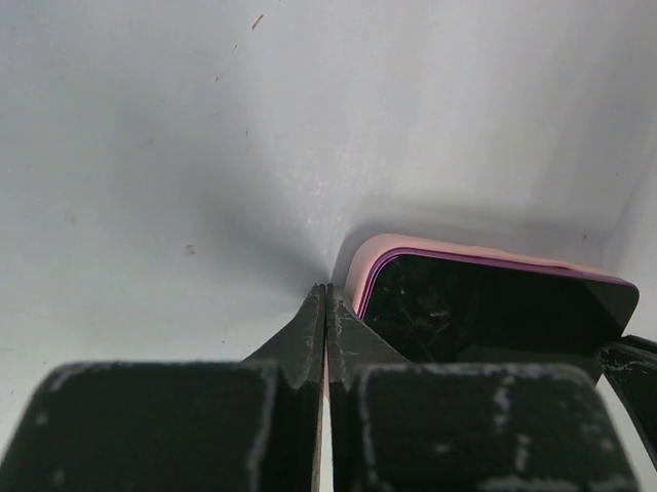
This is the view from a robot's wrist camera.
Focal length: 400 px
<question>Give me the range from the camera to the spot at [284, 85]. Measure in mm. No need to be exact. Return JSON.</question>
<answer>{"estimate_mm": 123}</answer>
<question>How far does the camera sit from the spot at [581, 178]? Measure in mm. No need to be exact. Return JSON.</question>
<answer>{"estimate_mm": 177}</answer>
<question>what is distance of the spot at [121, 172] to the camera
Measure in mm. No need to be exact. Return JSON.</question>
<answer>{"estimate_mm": 116}</answer>
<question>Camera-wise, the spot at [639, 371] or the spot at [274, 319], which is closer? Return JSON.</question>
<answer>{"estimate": "spot at [274, 319]"}</answer>
